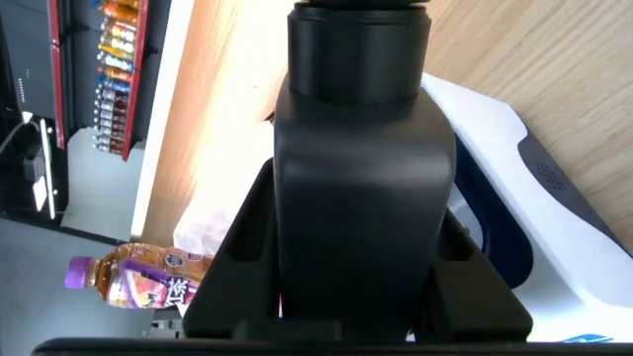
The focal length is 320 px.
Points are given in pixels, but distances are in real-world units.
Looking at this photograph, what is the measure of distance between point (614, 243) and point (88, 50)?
210.2cm

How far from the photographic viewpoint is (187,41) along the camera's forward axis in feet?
1.136

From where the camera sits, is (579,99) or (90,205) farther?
(90,205)

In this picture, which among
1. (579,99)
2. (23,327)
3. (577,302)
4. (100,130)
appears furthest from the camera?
(100,130)

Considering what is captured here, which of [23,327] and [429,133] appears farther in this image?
[23,327]

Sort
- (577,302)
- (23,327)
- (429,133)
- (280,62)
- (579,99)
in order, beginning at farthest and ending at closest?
(23,327)
(280,62)
(579,99)
(577,302)
(429,133)

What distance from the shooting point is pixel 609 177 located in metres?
0.133

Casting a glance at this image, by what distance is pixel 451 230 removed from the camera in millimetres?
96

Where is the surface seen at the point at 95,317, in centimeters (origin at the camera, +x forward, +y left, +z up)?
(67.5, 46.0, -29.2)

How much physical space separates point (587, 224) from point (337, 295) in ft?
0.337

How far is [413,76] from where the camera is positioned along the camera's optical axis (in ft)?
0.219

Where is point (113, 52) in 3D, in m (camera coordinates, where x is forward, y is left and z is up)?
(1.665, 1.044, 0.645)

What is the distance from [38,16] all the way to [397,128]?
2.111 metres

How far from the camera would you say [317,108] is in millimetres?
65

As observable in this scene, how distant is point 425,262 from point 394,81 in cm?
4.0

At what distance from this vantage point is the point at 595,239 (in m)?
0.112

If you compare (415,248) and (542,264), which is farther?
(542,264)

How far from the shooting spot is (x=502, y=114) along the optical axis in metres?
0.160

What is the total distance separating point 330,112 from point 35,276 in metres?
0.738

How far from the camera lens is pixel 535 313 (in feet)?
0.314

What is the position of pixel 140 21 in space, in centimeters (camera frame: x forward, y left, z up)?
(157.2, 85.1, 76.4)

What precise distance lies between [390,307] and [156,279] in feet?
1.010

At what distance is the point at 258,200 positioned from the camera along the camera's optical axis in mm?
101
